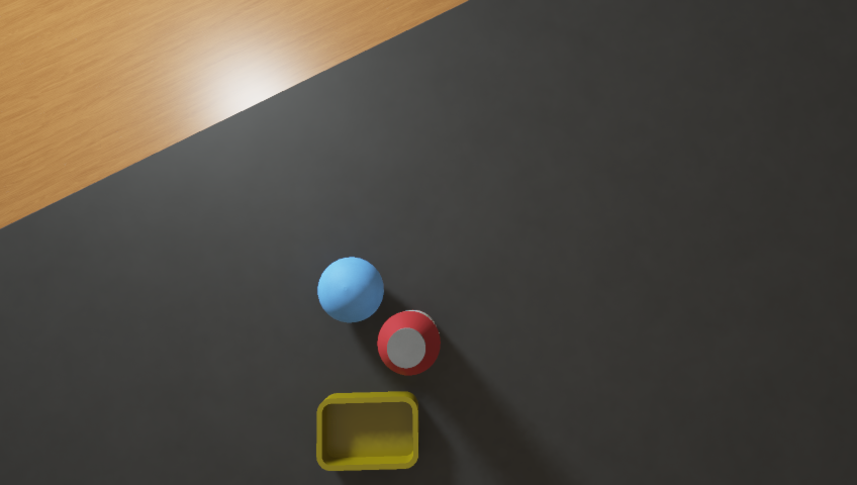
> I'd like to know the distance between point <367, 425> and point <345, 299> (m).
0.151 meters.
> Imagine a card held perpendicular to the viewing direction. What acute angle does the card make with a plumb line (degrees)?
82 deg.
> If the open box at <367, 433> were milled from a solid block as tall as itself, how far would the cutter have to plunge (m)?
0.024 meters.
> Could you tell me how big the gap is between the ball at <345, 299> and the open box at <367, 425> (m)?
0.078 meters.
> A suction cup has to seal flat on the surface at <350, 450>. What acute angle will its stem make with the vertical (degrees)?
0 deg.
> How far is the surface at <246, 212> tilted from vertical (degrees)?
90 deg.
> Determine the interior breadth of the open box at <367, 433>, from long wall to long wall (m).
0.061 meters.
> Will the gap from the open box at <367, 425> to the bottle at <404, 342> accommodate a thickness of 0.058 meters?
No.
